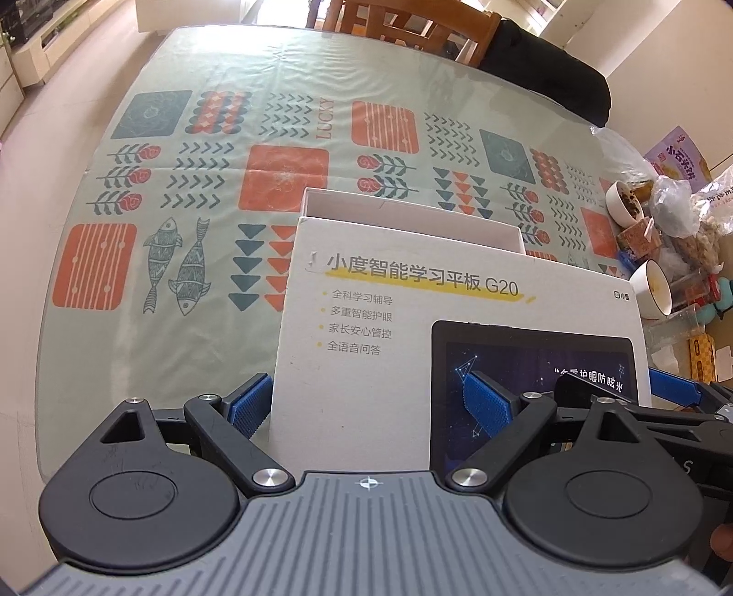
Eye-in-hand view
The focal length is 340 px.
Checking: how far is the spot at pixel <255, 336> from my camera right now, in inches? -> ~12.2 in
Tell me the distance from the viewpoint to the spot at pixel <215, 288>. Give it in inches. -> ~12.3 in
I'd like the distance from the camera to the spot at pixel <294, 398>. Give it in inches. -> ~5.1 in
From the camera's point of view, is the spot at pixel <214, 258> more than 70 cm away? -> nope
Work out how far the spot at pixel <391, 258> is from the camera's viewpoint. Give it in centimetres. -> ~16.0 cm
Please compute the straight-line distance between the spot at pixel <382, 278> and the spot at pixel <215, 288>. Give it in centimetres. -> ~22.4 cm
